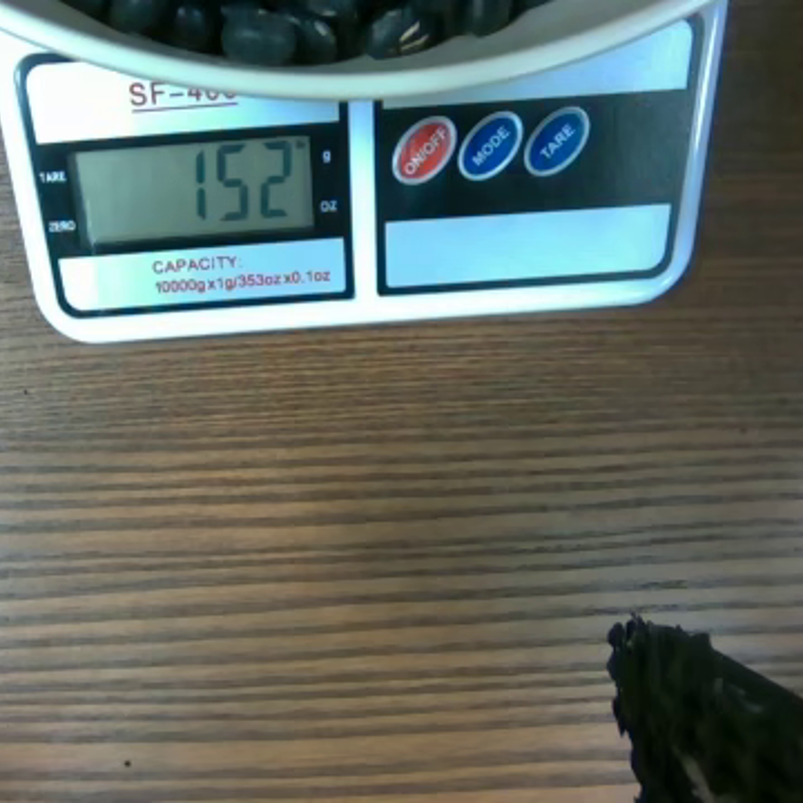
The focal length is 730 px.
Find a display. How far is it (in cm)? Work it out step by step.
Pixel: (208, 188)
Edge pixels: (81, 199), (310, 181)
Size in the image = sqrt((310 - 81)^2 + (199 - 181)^2) = 230 px
Actual size ≈ 5.0 cm
Distance = focal length * actual size / size in the image = 730 * 5.0 / 230 = 15.9 cm
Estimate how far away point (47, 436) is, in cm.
19.3
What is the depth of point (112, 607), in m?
0.207
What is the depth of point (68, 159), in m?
0.155
